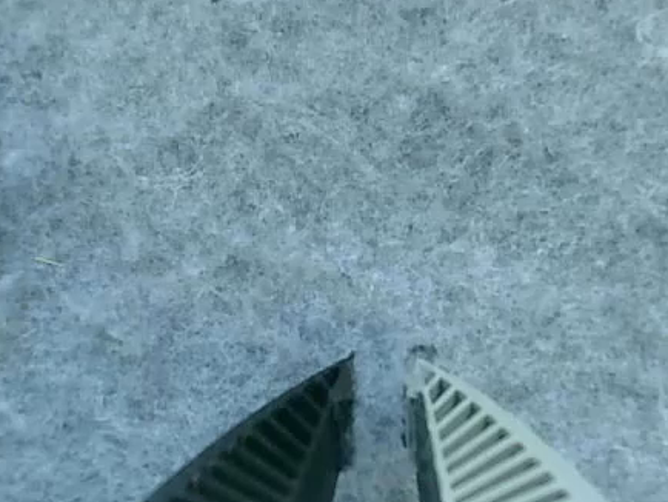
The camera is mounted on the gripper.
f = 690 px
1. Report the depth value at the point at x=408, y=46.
The camera is 0.137 meters from the point at x=408, y=46.
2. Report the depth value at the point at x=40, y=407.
The camera is 0.144 meters from the point at x=40, y=407.
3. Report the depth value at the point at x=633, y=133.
The camera is 0.129 meters from the point at x=633, y=133.
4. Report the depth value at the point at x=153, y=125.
The camera is 0.145 meters from the point at x=153, y=125.
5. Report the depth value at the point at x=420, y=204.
The camera is 0.134 meters from the point at x=420, y=204.
